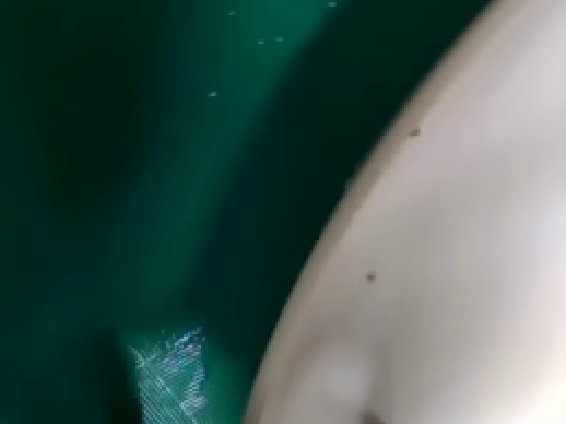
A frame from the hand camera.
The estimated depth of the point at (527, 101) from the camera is 8.8 centimeters.
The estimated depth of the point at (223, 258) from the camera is 8.9 centimeters.
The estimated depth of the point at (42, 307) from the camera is 8.8 centimeters.
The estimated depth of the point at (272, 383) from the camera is 9.5 centimeters.
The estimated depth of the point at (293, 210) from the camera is 8.9 centimeters.
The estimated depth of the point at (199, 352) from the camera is 9.3 centimeters.
